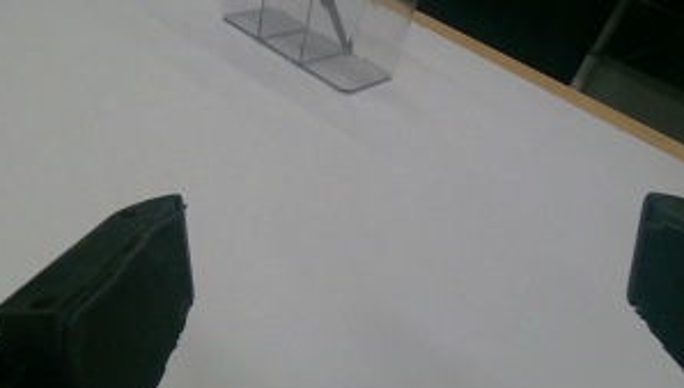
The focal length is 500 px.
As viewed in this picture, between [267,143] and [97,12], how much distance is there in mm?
169

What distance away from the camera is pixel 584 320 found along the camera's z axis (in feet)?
0.715

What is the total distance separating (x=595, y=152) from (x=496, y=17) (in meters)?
1.575

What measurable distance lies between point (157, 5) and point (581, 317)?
34.1cm

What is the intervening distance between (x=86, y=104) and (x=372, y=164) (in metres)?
0.149

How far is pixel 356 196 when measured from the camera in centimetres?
24.8

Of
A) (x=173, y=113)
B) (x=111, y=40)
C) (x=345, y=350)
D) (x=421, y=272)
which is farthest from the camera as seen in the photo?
(x=111, y=40)

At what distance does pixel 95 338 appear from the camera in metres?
0.065

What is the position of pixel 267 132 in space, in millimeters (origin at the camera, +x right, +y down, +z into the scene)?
(-40, -34, 273)

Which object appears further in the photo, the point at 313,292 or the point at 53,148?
the point at 53,148

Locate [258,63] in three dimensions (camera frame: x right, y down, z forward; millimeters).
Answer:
(-55, -87, 332)

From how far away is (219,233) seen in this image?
0.208m

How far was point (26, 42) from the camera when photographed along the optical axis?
285 mm

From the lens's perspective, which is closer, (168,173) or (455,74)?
(168,173)

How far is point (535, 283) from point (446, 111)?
153 mm

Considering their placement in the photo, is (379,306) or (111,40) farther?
(111,40)

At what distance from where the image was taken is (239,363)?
0.166 meters

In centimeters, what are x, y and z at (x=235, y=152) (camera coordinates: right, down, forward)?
(-5.3, -2.1, 25.2)

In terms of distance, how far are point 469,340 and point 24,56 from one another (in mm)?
269

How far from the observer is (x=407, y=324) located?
194mm

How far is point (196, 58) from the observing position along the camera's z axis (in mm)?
317

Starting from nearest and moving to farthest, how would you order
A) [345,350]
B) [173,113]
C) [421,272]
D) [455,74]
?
[345,350] → [421,272] → [173,113] → [455,74]

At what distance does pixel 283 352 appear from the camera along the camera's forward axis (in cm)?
17.3
